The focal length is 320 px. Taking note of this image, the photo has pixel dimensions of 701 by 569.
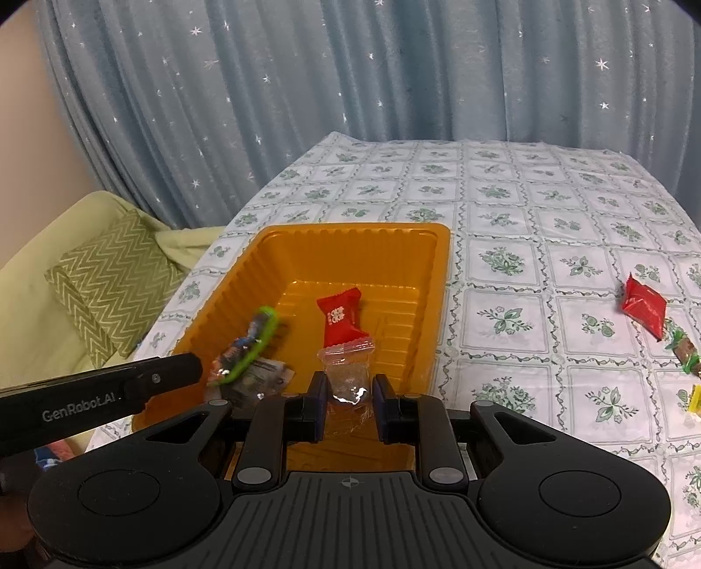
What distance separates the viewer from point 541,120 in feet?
1.985

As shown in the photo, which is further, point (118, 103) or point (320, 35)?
point (118, 103)

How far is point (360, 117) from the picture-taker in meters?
0.743

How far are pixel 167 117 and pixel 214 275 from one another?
0.819 meters

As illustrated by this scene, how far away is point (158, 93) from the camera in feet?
2.556

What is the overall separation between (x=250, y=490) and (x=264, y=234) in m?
0.346

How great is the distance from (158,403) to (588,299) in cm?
42.0

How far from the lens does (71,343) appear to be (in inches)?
31.83

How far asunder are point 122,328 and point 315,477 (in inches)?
41.74

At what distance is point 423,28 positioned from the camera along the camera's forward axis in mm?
559

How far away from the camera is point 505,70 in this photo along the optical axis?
1.723ft

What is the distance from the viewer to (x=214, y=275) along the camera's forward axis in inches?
17.62

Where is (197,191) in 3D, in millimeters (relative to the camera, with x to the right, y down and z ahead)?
(-554, -405, 1053)

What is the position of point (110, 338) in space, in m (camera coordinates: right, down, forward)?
(-0.763, 0.112, 0.836)

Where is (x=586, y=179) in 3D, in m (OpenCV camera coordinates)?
(0.429, -0.224, 0.446)

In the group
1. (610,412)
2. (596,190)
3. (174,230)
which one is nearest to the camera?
(610,412)

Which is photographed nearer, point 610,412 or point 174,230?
point 610,412

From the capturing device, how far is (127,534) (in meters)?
0.034

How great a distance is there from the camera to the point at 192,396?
10.13 inches

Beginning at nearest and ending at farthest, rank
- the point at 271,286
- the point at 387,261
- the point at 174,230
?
the point at 387,261, the point at 271,286, the point at 174,230

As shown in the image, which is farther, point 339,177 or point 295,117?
point 295,117

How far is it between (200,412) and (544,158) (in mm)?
699

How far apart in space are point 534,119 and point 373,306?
2.190 ft
